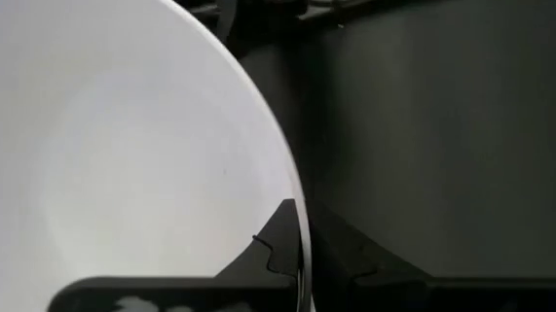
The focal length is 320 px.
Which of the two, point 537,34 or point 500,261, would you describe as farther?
point 537,34

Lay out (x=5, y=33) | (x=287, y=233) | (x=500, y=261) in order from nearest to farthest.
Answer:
(x=287, y=233), (x=5, y=33), (x=500, y=261)

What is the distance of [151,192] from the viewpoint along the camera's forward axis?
0.15m

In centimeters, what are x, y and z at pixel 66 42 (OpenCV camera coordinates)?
(-8.9, -4.8, 12.8)

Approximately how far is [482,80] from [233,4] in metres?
0.29

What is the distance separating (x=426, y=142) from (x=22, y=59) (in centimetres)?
34.5

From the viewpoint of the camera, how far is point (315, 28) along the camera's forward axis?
514 mm

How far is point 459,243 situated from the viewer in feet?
0.93

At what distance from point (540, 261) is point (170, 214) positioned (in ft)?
0.95

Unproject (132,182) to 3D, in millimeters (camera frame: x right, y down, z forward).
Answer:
(-69, 13, 147)

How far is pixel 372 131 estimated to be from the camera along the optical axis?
375 millimetres

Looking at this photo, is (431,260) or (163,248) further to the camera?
(431,260)

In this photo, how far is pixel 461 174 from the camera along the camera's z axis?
31.3 cm

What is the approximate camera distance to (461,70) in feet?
1.23

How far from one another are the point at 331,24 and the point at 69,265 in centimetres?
48.1

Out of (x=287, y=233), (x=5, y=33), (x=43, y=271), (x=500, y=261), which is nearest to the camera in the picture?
(x=287, y=233)

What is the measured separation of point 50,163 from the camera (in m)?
0.15

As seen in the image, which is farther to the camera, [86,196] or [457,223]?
[457,223]

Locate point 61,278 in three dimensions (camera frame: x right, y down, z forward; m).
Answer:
(-0.107, 0.061, 0.150)

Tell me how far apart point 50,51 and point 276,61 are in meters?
0.40

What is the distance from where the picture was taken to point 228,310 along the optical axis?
0.114ft

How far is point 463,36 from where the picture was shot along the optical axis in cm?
39.9
